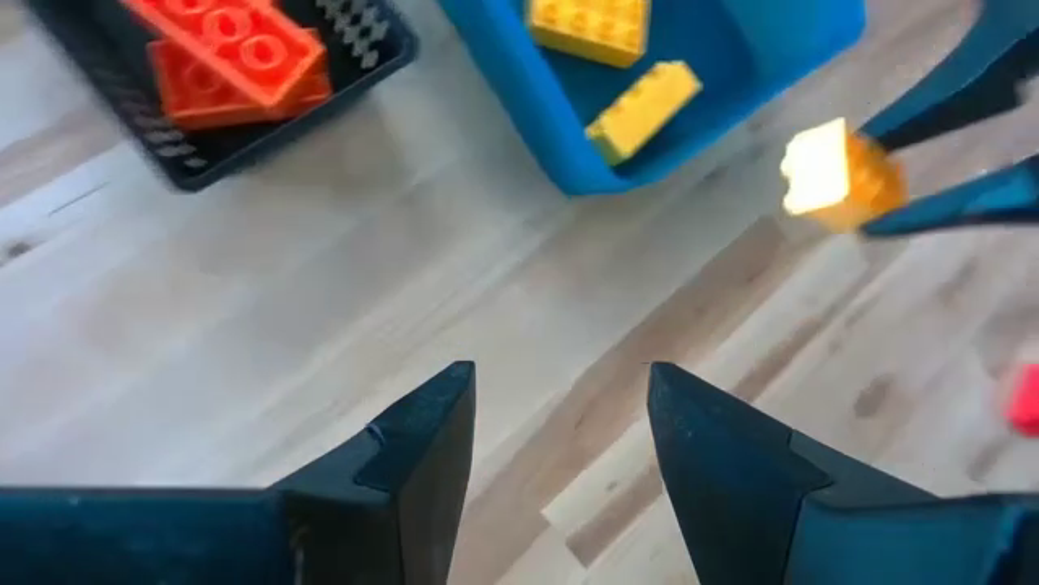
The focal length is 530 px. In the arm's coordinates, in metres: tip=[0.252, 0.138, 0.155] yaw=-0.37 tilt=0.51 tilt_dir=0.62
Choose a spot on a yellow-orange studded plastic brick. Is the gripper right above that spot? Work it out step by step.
Yellow-orange studded plastic brick: pixel (666, 88)
Going straight down, the gripper lands at: (446, 356)
Error right in the picture ~ 0.112 m
Error up in the picture ~ 0.143 m
Picture right, in the arm's axes = (cos(yaw), sin(yaw)) = (cos(-0.37), sin(-0.37)) = (0.932, -0.362)
Picture up, in the arm's axes = (-sin(yaw), cos(yaw)) = (0.362, 0.932)
Move = error right * picture right + error up * picture up = 0.112 * (0.932, -0.362) + 0.143 * (0.362, 0.932) = (0.156, 0.093) m
New position = tip + move = (0.252, 0.138) + (0.156, 0.093) = (0.408, 0.231) m
Distance to move = sqrt(0.156**2 + 0.093**2) = 0.182 m
Lined up (within 0.02 m)? 0.182 >= 0.02, so no
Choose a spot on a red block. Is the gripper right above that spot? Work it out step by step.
Red block: pixel (239, 38)
Going straight down, the gripper lands at: (446, 356)
Error right in the picture ~ -0.091 m
Error up in the picture ~ 0.128 m
Picture right, in the arm's axes = (cos(yaw), sin(yaw)) = (cos(-0.37), sin(-0.37)) = (0.932, -0.362)
Picture up, in the arm's axes = (-sin(yaw), cos(yaw)) = (0.362, 0.932)
Move = error right * picture right + error up * picture up = -0.091 * (0.932, -0.362) + 0.128 * (0.362, 0.932) = (-0.038, 0.152) m
New position = tip + move = (0.252, 0.138) + (-0.038, 0.152) = (0.214, 0.290) m
Distance to move = sqrt((-0.038)**2 + 0.152**2) = 0.157 m
Lined up (within 0.02 m)? 0.157 >= 0.02, so no
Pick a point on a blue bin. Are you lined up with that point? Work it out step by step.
Blue bin: pixel (752, 43)
Going straight down, the gripper lands at: (446, 356)
Error right in the picture ~ 0.191 m
Error up in the picture ~ 0.196 m
Picture right, in the arm's axes = (cos(yaw), sin(yaw)) = (cos(-0.37), sin(-0.37)) = (0.932, -0.362)
Picture up, in the arm's axes = (-sin(yaw), cos(yaw)) = (0.362, 0.932)
Move = error right * picture right + error up * picture up = 0.191 * (0.932, -0.362) + 0.196 * (0.362, 0.932) = (0.249, 0.114) m
New position = tip + move = (0.252, 0.138) + (0.249, 0.114) = (0.501, 0.252) m
Distance to move = sqrt(0.249**2 + 0.114**2) = 0.274 m
Lined up (within 0.02 m)? 0.274 >= 0.02, so no
